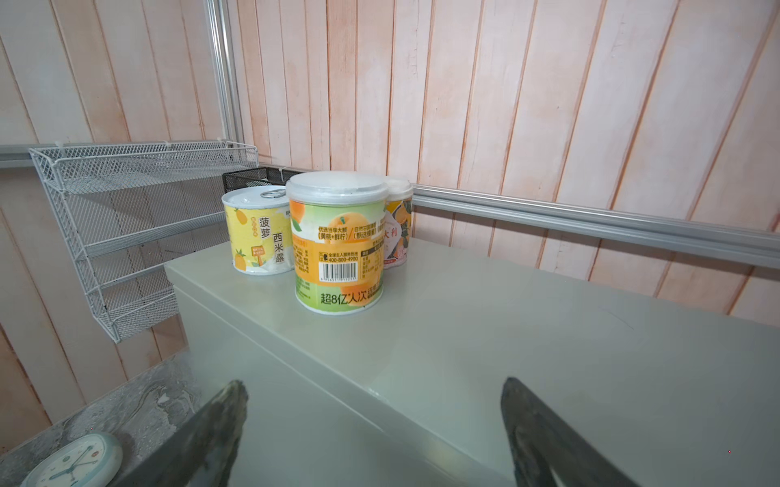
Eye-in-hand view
The left/right gap between the gripper fingers and the orange-green can at (337,248) measures 0.8 inches left.
Depth-wise, along the approach, the orange-green can at (337,248) lies in front of the fingers by 4.0 inches.
